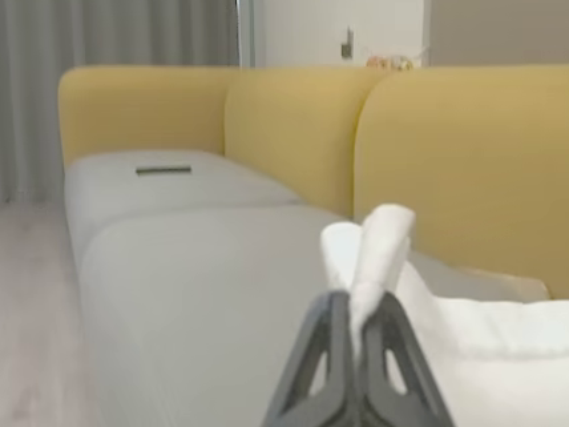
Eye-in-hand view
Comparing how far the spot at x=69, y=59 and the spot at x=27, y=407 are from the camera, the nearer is the spot at x=27, y=407.
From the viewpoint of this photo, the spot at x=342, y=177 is 1.65 m away.
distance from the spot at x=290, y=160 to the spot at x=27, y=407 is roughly 0.98 m
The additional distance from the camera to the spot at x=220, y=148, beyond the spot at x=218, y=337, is 2.00 m.
